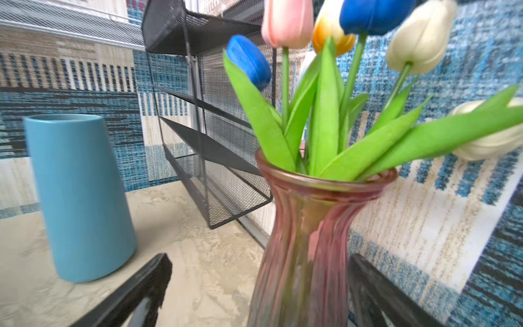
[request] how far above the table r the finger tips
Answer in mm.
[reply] 179 mm
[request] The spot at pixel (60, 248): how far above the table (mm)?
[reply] 60 mm
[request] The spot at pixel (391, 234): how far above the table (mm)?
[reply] 122 mm
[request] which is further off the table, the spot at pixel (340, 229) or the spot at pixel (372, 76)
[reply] the spot at pixel (372, 76)
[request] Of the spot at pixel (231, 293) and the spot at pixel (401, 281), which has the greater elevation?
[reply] the spot at pixel (401, 281)
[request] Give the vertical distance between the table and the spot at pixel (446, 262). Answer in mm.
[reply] 123 mm
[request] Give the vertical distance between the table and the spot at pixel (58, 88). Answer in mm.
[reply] 243 mm
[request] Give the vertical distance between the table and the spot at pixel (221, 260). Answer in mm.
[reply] 0 mm
